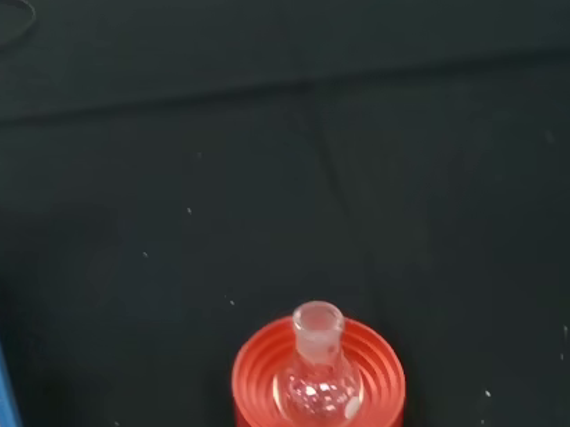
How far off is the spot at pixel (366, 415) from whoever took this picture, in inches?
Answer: 18.1 inches
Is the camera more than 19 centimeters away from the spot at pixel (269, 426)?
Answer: Yes
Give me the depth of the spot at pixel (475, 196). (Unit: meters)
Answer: 0.646 meters
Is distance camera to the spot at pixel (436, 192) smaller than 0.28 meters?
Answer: No
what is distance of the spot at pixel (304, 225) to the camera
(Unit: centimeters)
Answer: 62.4 centimeters
